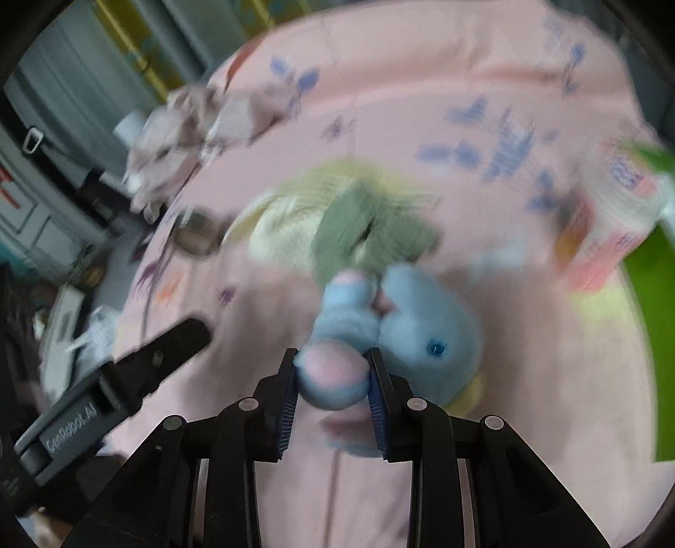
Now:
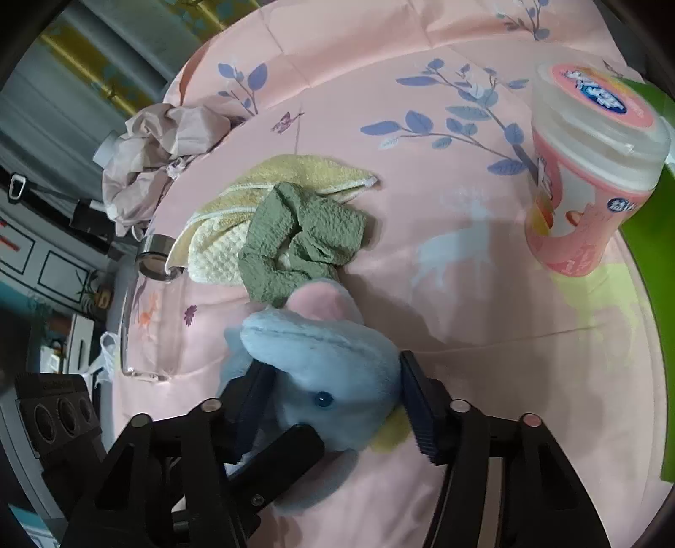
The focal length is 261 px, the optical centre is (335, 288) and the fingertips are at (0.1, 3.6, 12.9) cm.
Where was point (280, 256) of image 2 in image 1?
[355, 250]
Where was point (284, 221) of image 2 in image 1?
[364, 219]
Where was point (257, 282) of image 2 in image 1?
[333, 270]
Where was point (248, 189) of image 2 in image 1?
[324, 183]
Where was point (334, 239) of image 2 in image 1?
[409, 241]
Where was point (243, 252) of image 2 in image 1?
[318, 241]
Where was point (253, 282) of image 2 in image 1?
[328, 270]
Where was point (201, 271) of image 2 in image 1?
[266, 252]
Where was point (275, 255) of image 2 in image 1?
[350, 248]
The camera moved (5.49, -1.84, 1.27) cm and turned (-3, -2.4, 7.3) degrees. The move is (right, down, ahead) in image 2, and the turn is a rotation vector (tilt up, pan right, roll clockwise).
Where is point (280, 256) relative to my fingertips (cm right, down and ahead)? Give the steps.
Match in image 1: (355, 250)
Lens distortion: small
With the camera's turn undone = (355, 250) rotated by (3, 2.4, -7.3) degrees = (360, 233)
Shift in x = 360 - 280 = 80 px
Pixels from centre = 360 - 335 = 25 px
Depth = (focal length · move right - pixels from centre · move ahead) / shift = (261 · 5.49 - 25 · 1.27) / 80 = (1432.89 - 31.75) / 80 = 1401.14 / 80 = 17.5 cm
Right of the camera = (x - centre x) · depth / focal length = (280 - 335) · 17.5 / 261 = -3.7 cm
Down from the camera = (y - centre y) · depth / focal length = (256 - 288) · 17.5 / 261 = -2.1 cm
Offset = (right, down, depth) - fingertips = (-3.7, -2.1, 17.5) - (0.1, 3.6, 12.9) = (-3.8, -5.7, 4.6) cm
Is that point where the fingertips would close? no
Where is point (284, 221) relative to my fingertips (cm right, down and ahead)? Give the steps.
Match in image 1: (364, 219)
Lens distortion: small
With the camera's turn undone = (364, 219) rotated by (3, 2.4, -7.3) degrees = (366, 200)
Shift in x = 366 - 284 = 82 px
Pixels from centre = 366 - 335 = 31 px
Depth = (focal length · move right - pixels from centre · move ahead) / shift = (261 · 5.49 - 31 · 1.27) / 82 = (1432.89 - 39.37) / 82 = 1393.52 / 82 = 17.0 cm
Right of the camera ≈ -3.4 cm
Down from the camera ≈ -4.5 cm
Offset = (right, down, depth) - fingertips = (-3.4, -4.5, 17.0) - (0.1, 3.6, 12.9) = (-3.5, -8.1, 4.1) cm
Is that point where the fingertips would close? no
